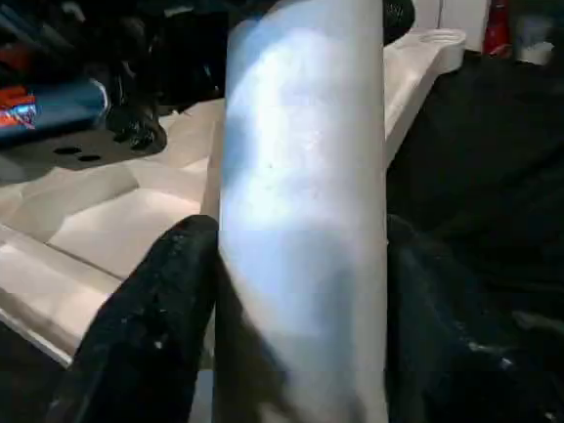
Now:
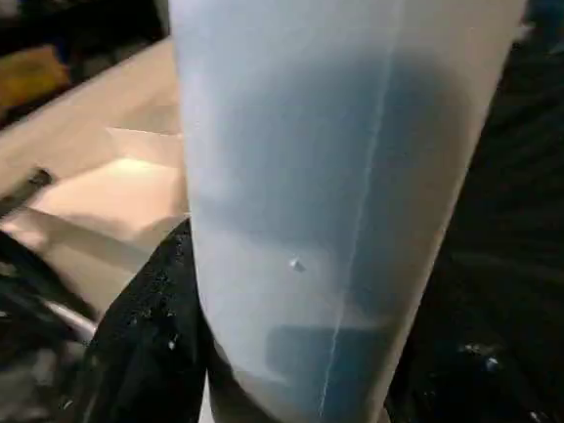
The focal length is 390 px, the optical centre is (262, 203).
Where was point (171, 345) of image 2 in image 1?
on the gripper
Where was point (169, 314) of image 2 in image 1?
on the gripper
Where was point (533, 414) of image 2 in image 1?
on the gripper
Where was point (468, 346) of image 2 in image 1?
on the gripper
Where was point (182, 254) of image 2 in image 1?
on the gripper
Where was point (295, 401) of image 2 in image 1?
out of view
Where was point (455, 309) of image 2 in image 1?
on the gripper
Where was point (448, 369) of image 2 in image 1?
on the gripper
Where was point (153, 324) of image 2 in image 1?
on the gripper
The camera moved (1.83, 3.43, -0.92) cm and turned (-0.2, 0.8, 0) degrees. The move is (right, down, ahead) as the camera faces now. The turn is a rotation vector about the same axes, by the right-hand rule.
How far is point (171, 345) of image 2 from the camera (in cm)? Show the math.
In image 1: it moves with the camera, so can't triangulate
Depth by eye: about 6.5 cm
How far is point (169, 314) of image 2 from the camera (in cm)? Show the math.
In image 1: it moves with the camera, so can't triangulate
Depth by eye: about 6.6 cm
